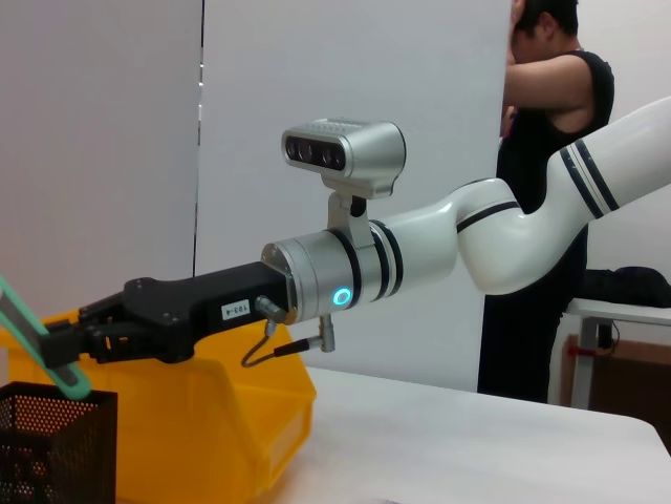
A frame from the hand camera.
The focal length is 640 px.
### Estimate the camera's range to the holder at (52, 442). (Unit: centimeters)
I'd estimate 32.6 cm.

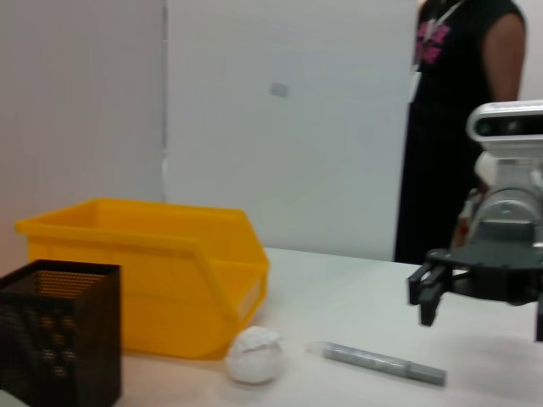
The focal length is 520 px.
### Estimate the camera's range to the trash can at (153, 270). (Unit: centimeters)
I'd estimate 46.5 cm.

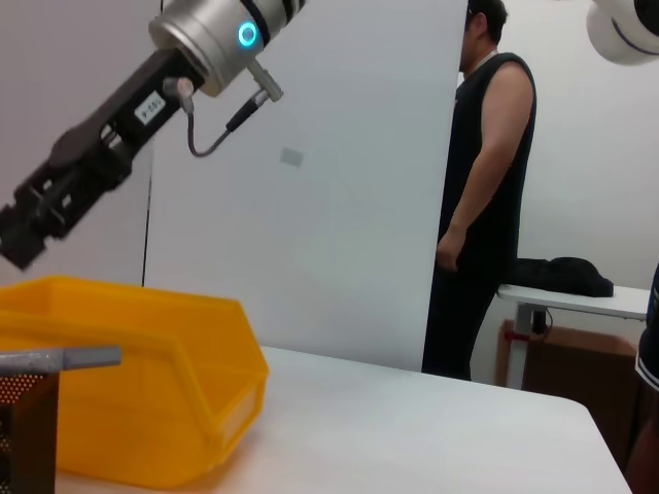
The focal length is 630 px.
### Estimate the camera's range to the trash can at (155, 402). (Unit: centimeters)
I'd estimate 44.3 cm.

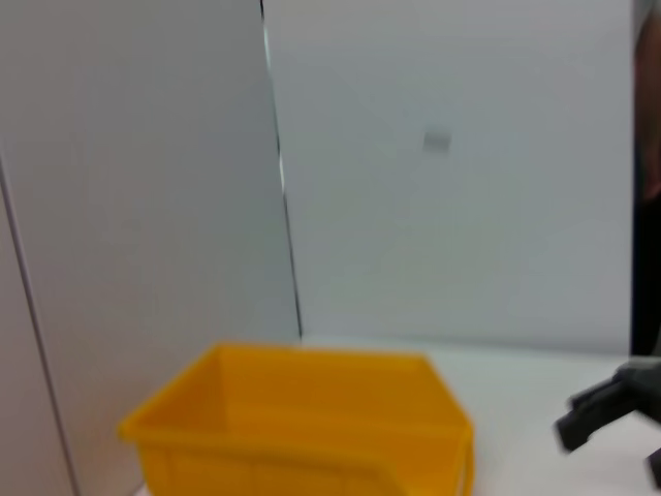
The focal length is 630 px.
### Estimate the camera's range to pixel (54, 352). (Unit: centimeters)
I'd estimate 46.0 cm.

